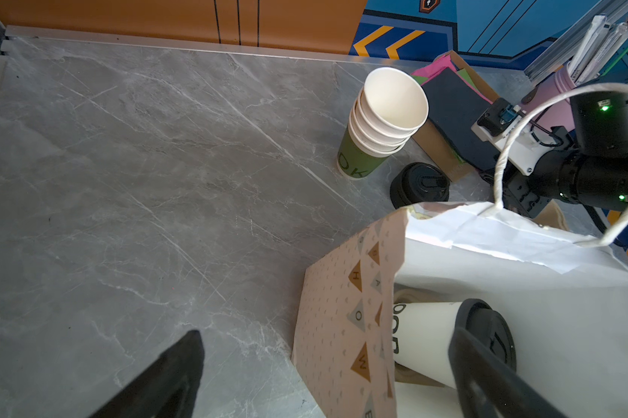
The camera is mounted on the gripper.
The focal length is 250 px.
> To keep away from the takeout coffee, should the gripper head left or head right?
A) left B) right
A)
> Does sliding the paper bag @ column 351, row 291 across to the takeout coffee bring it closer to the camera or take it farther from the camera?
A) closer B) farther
B)
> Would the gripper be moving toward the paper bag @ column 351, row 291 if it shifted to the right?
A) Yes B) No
A)
